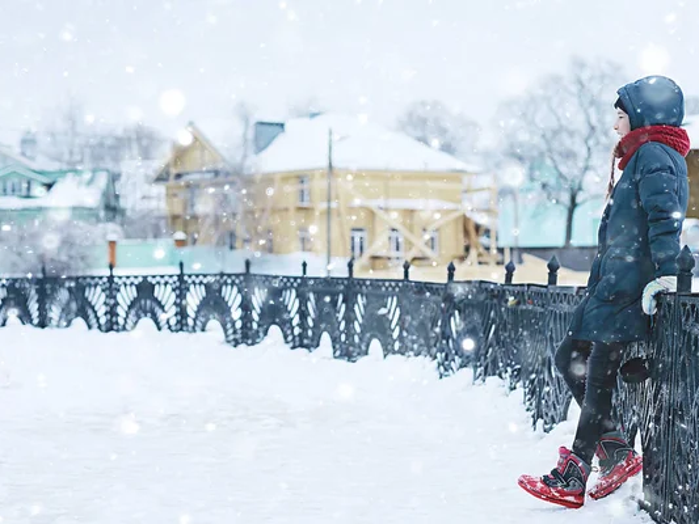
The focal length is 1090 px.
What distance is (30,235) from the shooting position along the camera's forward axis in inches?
1762

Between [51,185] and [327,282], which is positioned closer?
[327,282]

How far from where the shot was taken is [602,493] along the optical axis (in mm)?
5788

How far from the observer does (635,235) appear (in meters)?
5.40

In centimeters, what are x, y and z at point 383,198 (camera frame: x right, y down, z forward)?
(156, -291, 4974)

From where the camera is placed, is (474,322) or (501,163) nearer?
(474,322)

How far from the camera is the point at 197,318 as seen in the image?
64.3 ft

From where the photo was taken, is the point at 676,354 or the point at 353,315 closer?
the point at 676,354

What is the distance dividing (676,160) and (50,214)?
55.3 metres

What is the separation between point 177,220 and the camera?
6050cm

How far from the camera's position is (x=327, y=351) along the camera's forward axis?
15885 mm

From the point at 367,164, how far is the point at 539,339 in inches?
1638

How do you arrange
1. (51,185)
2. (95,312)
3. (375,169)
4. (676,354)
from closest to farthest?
(676,354) → (95,312) → (375,169) → (51,185)

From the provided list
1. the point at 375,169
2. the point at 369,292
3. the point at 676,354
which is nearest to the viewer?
the point at 676,354

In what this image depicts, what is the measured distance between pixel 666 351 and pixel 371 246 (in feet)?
138

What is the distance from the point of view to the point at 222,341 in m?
18.5

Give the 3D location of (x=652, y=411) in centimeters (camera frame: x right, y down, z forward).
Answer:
(151, 75, 541)

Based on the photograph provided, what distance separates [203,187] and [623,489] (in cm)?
5197

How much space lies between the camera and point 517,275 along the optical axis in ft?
146

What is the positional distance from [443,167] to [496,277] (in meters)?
8.75

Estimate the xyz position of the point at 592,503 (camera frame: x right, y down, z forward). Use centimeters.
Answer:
(130, 130, 582)

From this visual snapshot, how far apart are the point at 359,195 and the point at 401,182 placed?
2.35m

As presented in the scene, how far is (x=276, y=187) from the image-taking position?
5284 centimetres
